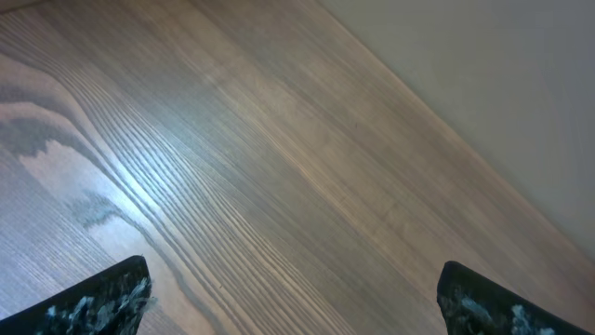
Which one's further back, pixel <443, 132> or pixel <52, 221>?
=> pixel <443, 132>
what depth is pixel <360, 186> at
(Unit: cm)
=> 53.5 centimeters
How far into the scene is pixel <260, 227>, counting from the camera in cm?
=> 44.2 centimeters
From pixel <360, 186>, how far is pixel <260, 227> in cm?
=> 19.7 centimeters
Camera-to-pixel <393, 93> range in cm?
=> 67.7 centimeters
